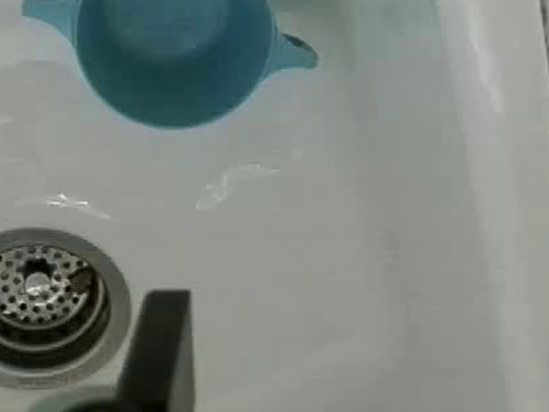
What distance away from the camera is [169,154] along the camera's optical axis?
0.587m

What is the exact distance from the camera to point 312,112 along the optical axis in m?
0.585

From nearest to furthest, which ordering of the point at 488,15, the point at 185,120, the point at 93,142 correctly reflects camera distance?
the point at 488,15 → the point at 185,120 → the point at 93,142

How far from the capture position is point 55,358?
633mm

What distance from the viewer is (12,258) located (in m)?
0.601

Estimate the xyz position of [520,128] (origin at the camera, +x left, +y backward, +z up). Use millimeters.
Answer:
(-111, -442, 35)

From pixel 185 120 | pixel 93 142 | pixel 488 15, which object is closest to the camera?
pixel 488 15

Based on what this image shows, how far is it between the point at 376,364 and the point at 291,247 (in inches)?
3.99

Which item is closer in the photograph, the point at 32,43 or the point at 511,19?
the point at 511,19

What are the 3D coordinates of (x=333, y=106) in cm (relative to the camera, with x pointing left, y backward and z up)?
(-3.5, -58.2, 6.0)

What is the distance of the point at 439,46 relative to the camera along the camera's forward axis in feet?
1.419

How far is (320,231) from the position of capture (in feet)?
2.030

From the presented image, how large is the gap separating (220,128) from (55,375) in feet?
0.653

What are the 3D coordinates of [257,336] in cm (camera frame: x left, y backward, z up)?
(1.1, -64.4, -8.6)

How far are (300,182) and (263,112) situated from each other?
52 mm

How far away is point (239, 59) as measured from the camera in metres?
0.523

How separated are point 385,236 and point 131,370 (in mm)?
485

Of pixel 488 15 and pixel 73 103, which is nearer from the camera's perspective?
pixel 488 15

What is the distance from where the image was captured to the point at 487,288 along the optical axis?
18.91 inches

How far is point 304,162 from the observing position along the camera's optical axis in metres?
0.599

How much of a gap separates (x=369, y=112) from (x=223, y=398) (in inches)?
8.88

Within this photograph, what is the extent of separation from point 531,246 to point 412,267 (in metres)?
0.125
